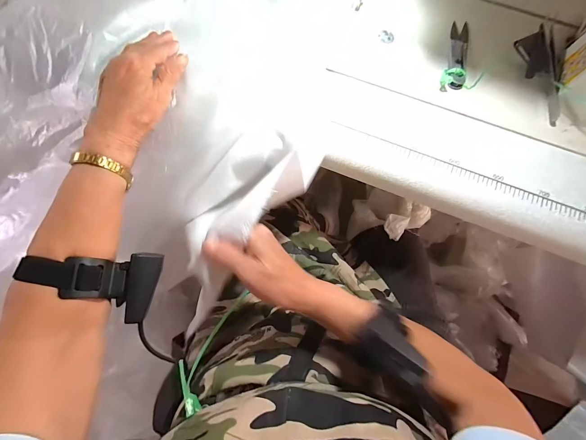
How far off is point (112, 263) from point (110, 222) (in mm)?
39

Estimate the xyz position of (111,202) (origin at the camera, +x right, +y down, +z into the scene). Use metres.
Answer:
(-0.176, -0.017, 0.276)

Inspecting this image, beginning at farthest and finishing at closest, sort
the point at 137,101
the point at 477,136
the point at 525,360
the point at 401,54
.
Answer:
the point at 525,360
the point at 401,54
the point at 477,136
the point at 137,101

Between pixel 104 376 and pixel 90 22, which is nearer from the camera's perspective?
pixel 90 22

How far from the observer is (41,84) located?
383 millimetres

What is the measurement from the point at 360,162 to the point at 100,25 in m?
0.350

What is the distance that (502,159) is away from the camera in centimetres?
31.7

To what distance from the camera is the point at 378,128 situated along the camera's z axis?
32.4 centimetres

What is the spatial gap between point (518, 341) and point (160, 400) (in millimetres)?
827

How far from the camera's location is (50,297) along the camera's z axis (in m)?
0.230

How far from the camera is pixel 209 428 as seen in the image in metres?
0.216

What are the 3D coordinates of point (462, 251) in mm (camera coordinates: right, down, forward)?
(492, 92, 825)

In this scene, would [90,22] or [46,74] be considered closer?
[90,22]

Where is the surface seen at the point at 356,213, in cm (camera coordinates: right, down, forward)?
(18.4, -1.8, 82.2)

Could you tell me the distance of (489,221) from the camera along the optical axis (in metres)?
0.315

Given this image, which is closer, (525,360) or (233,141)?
(233,141)

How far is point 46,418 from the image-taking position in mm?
190

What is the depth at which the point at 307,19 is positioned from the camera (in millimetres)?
350

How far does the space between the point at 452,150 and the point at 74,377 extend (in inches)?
16.22

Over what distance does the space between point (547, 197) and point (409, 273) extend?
23.6 cm

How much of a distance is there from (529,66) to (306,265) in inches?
14.71

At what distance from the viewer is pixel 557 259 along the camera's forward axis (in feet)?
1.899

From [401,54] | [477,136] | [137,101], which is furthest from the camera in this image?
[401,54]
